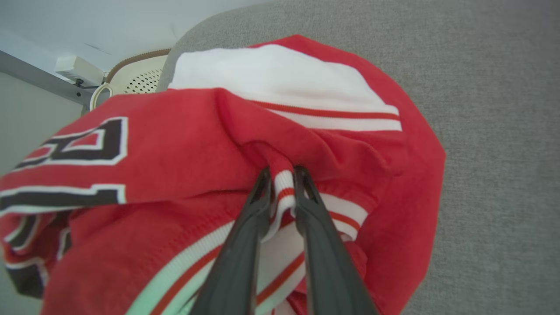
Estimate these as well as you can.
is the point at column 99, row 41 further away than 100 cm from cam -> no
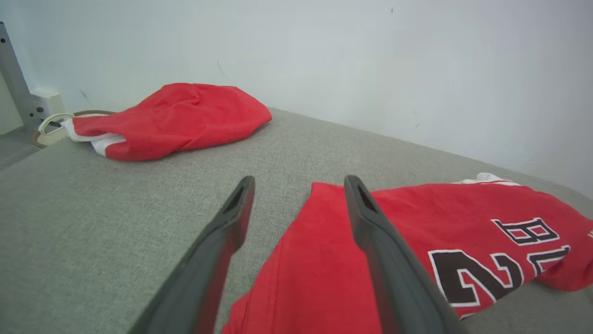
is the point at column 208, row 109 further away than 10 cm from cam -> yes
